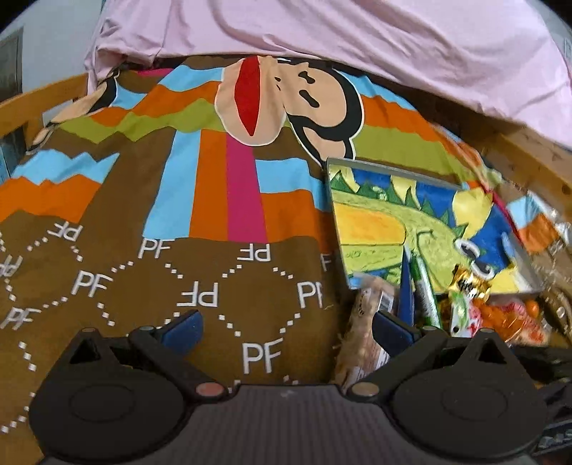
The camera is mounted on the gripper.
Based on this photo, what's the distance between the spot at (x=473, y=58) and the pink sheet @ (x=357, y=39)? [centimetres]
30
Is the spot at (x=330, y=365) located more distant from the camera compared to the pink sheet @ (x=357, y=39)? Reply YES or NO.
NO
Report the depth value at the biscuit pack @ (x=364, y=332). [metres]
0.18
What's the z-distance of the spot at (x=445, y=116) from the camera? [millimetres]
727
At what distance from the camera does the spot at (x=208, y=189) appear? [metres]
0.30
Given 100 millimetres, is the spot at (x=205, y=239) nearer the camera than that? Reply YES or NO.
NO
